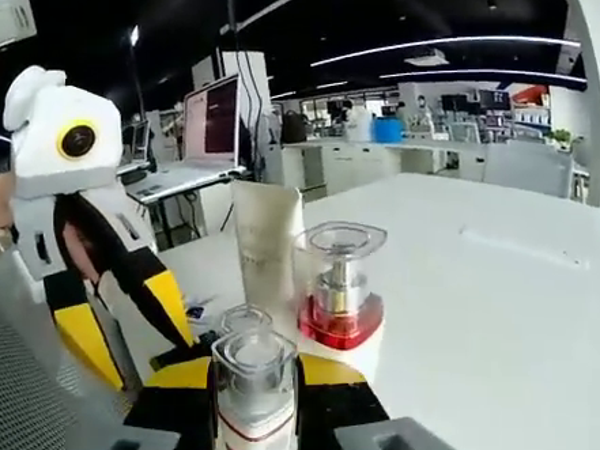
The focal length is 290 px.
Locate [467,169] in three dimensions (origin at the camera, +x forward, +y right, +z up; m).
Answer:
(1.991, 1.356, 0.441)

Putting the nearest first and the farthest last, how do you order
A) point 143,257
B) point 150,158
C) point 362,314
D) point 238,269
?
point 362,314, point 143,257, point 238,269, point 150,158

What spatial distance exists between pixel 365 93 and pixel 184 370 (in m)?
5.91

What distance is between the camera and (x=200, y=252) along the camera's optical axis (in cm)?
54.2

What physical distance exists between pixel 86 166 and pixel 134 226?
0.05 meters

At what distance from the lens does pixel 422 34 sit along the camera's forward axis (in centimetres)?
349.1

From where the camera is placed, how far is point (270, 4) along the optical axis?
109.04 inches

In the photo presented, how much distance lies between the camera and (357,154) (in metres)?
2.85

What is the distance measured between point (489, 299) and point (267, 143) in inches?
152.25

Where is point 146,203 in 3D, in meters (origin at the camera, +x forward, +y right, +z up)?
(0.518, -0.308, 0.046)

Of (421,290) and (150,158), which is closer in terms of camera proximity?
(421,290)

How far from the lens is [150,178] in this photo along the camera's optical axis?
731 millimetres

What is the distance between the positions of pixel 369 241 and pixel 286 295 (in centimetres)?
5.3

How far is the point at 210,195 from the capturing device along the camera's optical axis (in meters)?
2.11

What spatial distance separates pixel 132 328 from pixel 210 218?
6.302ft

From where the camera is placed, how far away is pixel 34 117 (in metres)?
0.10

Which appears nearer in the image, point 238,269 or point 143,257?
point 143,257

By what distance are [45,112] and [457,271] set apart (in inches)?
19.70

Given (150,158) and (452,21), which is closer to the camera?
(150,158)

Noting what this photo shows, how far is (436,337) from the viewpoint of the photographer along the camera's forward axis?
0.27 metres

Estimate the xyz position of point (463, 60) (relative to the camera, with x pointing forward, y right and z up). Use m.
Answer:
(4.134, 3.220, 3.069)

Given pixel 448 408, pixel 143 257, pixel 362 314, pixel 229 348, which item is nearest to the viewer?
pixel 229 348

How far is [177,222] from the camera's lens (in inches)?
93.97
